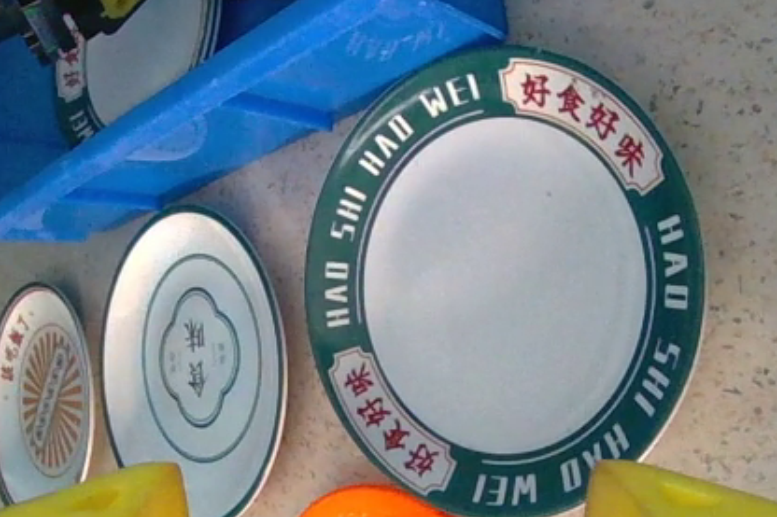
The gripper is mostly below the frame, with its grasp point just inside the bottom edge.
In the pointing direction, the distance still to close between the jaws and the green-rimmed plate @ (507, 282) is 17.8 cm.
The green-rimmed plate @ (507, 282) lies to the gripper's right.
